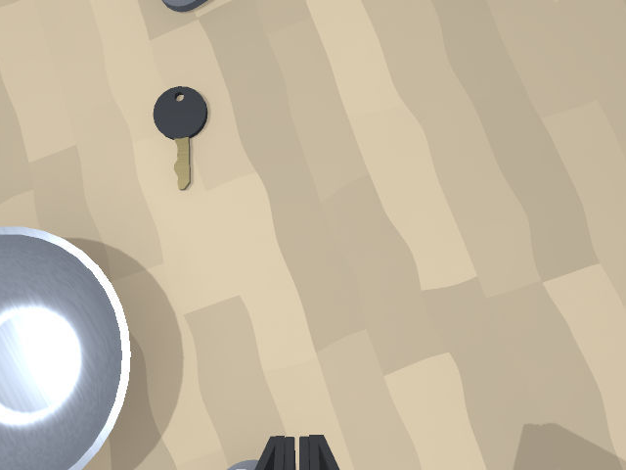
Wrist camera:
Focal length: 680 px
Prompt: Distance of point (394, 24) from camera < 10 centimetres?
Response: No.

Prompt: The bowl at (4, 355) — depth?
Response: Somewhere near 0.270 metres.

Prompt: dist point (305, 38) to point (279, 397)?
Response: It's about 0.146 metres.

